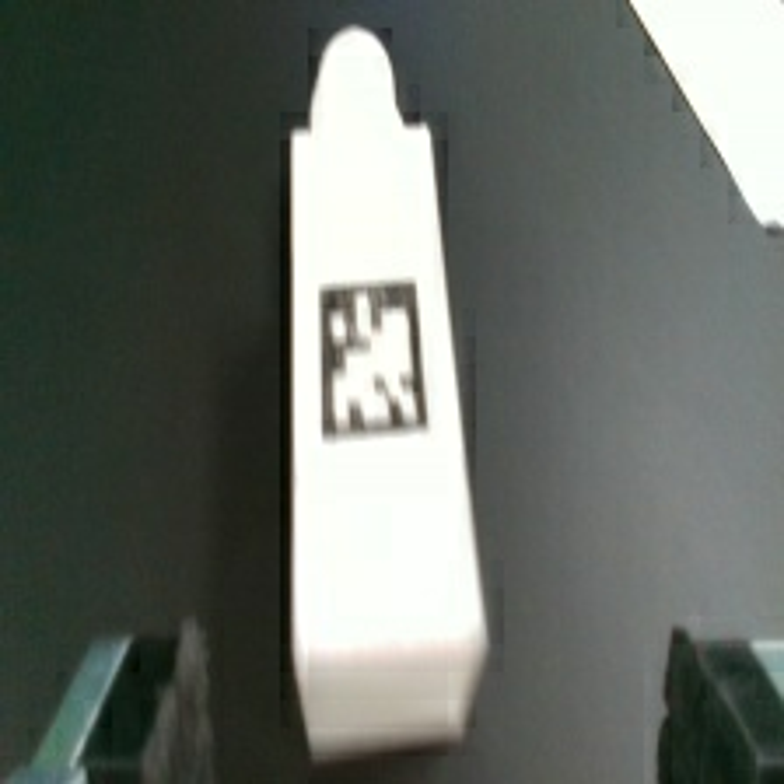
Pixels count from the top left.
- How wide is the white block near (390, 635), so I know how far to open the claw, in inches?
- 1.2 inches.
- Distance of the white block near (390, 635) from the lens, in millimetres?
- 89 millimetres.
